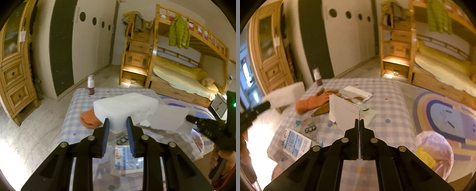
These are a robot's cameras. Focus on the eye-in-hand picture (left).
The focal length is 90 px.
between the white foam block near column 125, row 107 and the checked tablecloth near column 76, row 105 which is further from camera The checked tablecloth
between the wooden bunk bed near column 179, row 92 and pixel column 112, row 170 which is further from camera The wooden bunk bed near column 179, row 92
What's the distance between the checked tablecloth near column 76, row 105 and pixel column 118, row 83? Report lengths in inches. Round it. 49 in
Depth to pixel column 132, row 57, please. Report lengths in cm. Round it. 155 cm
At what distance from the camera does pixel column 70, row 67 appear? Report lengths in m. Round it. 1.06 m
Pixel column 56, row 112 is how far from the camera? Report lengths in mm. 833 mm
